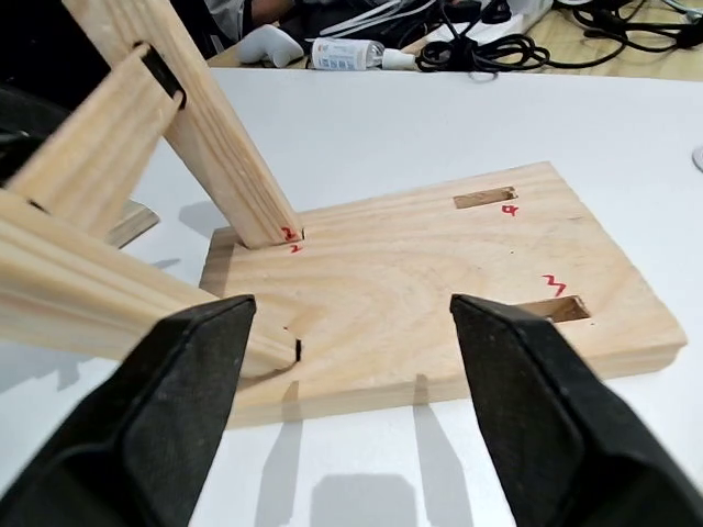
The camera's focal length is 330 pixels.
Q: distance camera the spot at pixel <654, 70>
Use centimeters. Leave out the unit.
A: 33.3
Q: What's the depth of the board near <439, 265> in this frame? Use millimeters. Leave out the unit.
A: 186
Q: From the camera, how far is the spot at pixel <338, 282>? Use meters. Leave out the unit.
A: 0.192
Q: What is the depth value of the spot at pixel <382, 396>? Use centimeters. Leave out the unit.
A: 15.8
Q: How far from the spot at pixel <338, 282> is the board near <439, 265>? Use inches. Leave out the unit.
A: 2.3
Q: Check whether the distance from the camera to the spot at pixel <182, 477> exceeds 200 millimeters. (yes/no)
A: no
